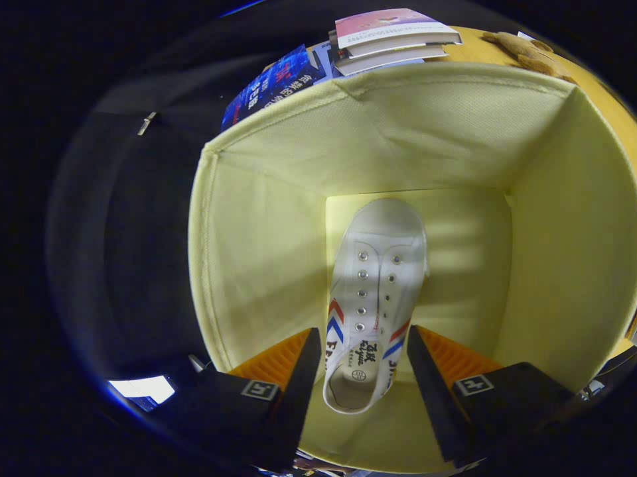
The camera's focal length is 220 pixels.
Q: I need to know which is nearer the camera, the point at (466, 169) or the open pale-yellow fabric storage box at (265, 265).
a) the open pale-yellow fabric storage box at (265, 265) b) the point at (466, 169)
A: b
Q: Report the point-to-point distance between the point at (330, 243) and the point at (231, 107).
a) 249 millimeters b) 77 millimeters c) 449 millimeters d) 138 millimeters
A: c
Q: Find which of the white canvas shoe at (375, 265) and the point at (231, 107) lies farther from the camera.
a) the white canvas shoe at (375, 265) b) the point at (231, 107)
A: b
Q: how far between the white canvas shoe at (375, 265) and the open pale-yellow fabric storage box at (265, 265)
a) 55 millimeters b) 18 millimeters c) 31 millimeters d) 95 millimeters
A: d
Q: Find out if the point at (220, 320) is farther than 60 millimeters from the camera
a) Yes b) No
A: a
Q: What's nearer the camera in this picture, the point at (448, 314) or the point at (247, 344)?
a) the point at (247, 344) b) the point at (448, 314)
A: a
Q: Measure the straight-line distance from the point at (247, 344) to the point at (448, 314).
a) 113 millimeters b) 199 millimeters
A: b
